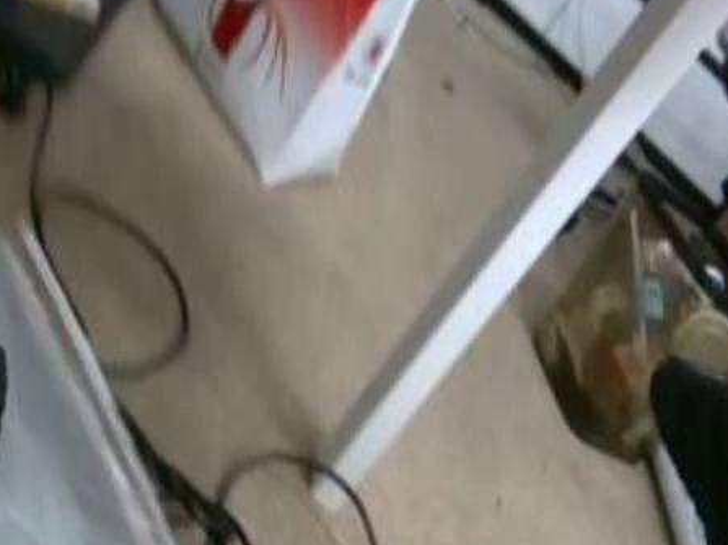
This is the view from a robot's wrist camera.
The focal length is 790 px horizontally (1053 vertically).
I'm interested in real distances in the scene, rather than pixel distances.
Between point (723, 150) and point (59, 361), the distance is 304 cm.
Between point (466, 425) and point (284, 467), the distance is 35 cm.
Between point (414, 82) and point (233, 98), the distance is 76 cm.
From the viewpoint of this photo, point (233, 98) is 112 cm away.
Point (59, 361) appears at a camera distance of 28 cm.
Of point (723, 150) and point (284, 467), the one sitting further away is point (723, 150).
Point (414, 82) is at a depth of 181 cm.
